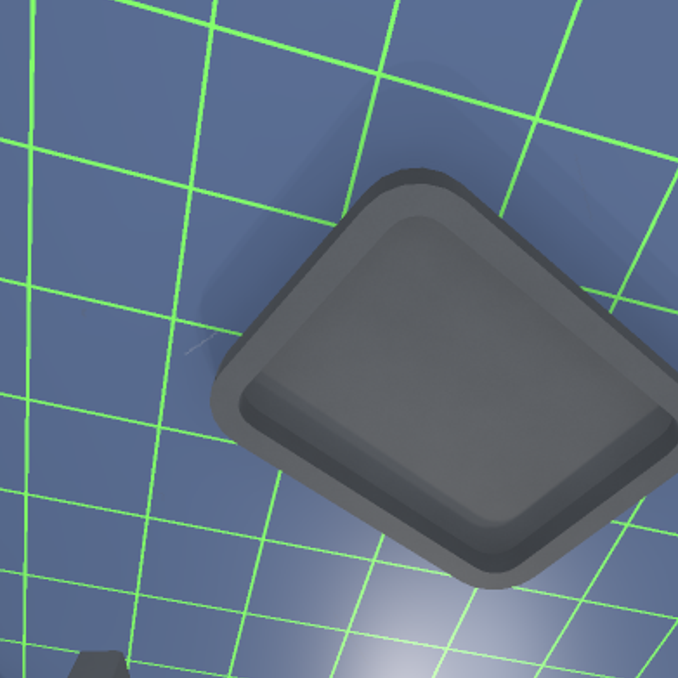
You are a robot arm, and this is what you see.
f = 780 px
Less than 5in between the lens and the tray @ (455,387)? (yes/no)
Answer: no
From the camera's point of view, how much farther is the surface at (363,604) than the surface at (233,436)?
Answer: 2.0in
Depth-wise, the surface at (163,118) or the surface at (285,404): which comes first?
Answer: the surface at (163,118)
Camera-wise, the surface at (21,347) or the surface at (177,635), which is closer?
Answer: the surface at (21,347)
